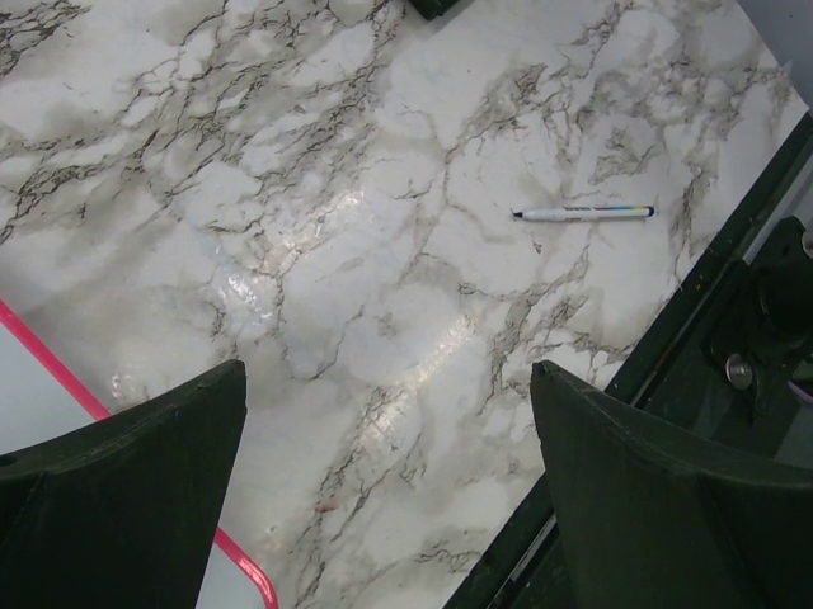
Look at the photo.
Depth-wise, along the approach, the marker located at x=560, y=215 lies in front of the fingers by 21 cm.
Compared with the fingertips, the marker located at x=560, y=215 sits off to the side by 12 cm right.
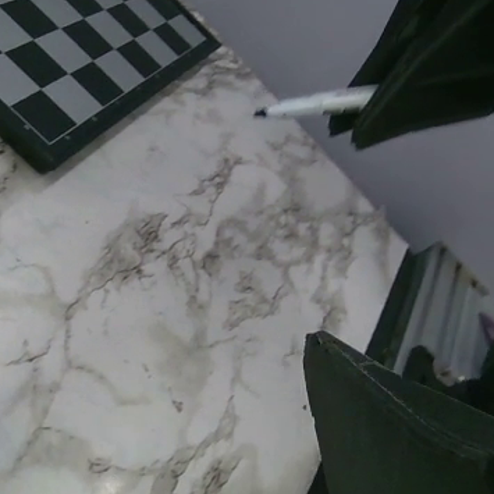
Depth-wise, along the approach, the white marker located at x=348, y=100 lies in front of the fingers by 14 cm.
Compared with the fingertips, the white marker located at x=348, y=100 sits off to the side by 9 cm right.
